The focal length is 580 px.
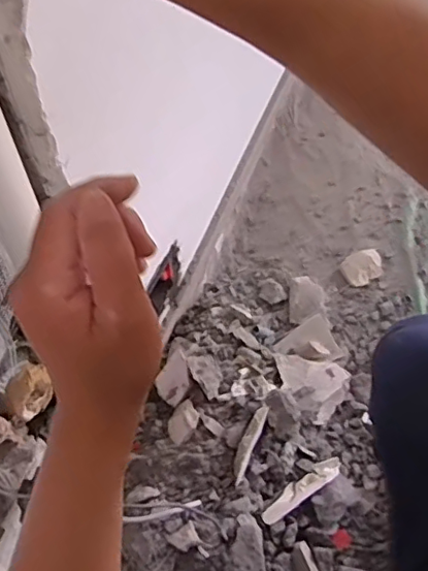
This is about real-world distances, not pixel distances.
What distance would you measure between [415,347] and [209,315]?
1.612ft

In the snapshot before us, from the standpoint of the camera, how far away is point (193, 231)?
0.963 m

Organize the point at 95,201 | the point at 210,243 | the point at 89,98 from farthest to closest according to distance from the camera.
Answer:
the point at 210,243 > the point at 89,98 > the point at 95,201

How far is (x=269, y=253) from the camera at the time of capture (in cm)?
108.3

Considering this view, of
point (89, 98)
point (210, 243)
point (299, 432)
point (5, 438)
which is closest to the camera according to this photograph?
point (5, 438)

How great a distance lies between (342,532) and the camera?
2.743 feet

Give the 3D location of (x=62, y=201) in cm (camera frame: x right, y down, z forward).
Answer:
(-7.3, -4.0, 27.8)

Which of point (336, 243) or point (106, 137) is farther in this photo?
point (336, 243)

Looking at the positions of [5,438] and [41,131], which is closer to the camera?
[41,131]

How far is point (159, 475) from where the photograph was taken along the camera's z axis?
81.7 cm

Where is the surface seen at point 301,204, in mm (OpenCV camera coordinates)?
(165, -152, 1107)

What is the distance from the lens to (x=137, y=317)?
282mm

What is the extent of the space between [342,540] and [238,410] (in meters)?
0.234

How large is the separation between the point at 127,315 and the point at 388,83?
15.9 centimetres

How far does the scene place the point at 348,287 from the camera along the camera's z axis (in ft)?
3.426

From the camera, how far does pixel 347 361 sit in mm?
975

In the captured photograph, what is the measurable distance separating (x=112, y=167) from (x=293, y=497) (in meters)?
0.536

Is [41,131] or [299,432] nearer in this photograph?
[41,131]

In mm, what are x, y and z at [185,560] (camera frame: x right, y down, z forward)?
(-38, 360, 756)

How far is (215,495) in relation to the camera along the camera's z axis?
31.61 inches

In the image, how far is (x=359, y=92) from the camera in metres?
0.271

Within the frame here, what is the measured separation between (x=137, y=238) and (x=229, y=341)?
2.109 ft

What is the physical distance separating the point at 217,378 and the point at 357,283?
331 millimetres
